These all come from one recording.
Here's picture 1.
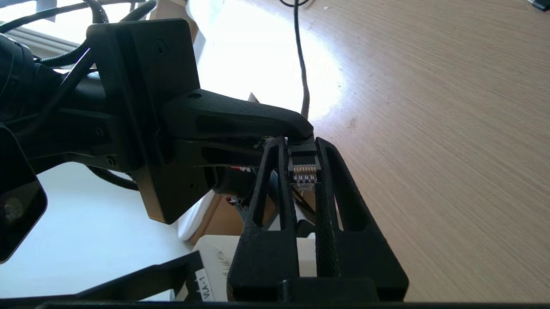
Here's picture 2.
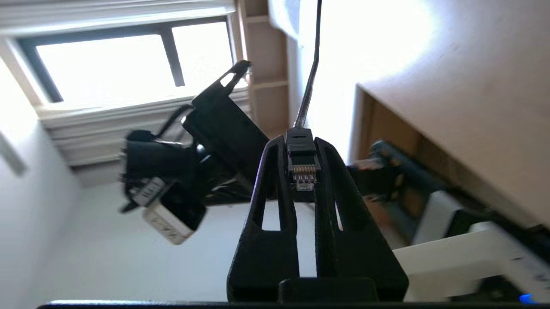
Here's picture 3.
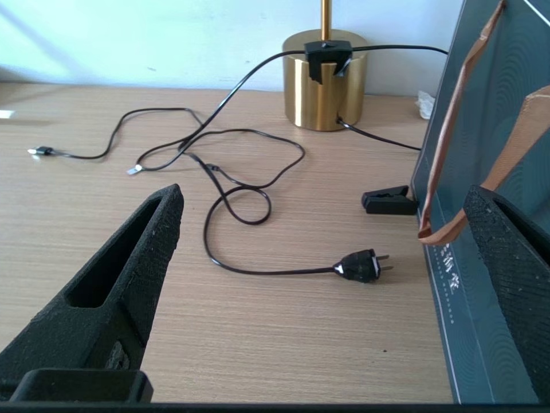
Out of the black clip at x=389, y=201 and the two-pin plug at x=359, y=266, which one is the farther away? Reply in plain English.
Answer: The black clip is the farther one.
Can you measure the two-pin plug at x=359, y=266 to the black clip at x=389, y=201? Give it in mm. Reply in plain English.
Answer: My estimate is 101 mm.
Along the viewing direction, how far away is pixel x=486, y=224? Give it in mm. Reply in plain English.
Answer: About 105 mm.
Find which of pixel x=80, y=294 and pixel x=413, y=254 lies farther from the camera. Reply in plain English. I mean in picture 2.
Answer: Pixel x=80, y=294, I'd say.
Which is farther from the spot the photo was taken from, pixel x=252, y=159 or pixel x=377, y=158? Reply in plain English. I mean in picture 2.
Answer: Pixel x=377, y=158, by depth.
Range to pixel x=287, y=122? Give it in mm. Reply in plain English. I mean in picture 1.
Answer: That's 132 mm.
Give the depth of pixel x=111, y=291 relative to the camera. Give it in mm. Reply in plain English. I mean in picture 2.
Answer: Around 1818 mm.
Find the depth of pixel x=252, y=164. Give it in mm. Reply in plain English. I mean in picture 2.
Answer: It's 278 mm away.
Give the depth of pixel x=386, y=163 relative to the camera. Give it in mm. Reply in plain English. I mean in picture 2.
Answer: I'd say 634 mm.
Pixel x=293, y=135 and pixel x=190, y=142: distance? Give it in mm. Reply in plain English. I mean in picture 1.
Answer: The distance is about 57 mm.
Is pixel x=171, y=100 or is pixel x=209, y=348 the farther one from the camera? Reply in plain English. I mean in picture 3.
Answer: The more distant is pixel x=171, y=100.
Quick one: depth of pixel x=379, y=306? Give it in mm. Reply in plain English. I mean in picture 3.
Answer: Its depth is about 349 mm.
